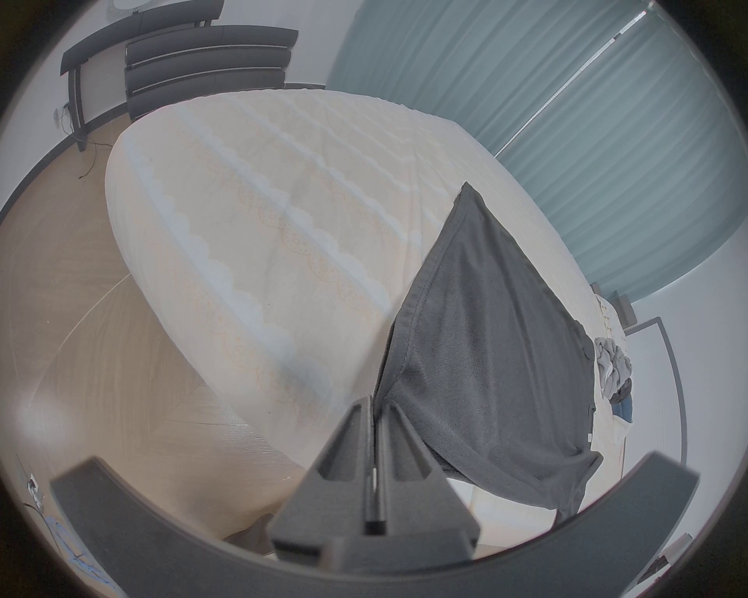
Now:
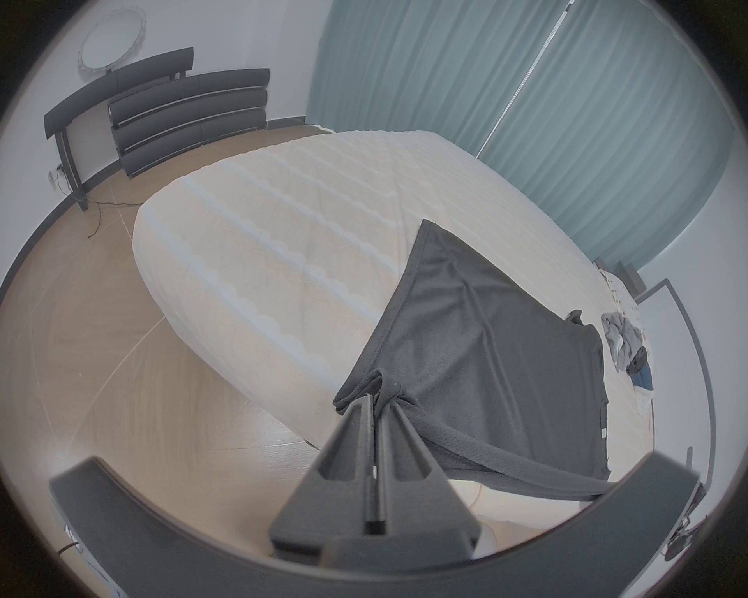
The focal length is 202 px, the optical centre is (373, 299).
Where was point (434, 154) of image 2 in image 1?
[455, 140]
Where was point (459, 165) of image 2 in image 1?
[478, 157]
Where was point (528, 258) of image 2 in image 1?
[538, 263]
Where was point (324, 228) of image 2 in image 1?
[323, 172]
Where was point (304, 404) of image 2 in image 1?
[252, 397]
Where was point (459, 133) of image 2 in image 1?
[482, 130]
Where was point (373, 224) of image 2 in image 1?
[384, 182]
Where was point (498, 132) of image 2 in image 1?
[520, 137]
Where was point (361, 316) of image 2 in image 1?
[352, 284]
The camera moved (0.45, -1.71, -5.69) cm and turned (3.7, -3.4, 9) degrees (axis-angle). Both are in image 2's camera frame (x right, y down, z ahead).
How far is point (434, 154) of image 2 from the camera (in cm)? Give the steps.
Match in image 1: (455, 140)
Lens distortion: too large to triangulate
Depth by eye ≈ 65.3 cm
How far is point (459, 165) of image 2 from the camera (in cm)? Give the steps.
Match in image 1: (478, 157)
Lens distortion: too large to triangulate
Depth by eye ≈ 69.0 cm
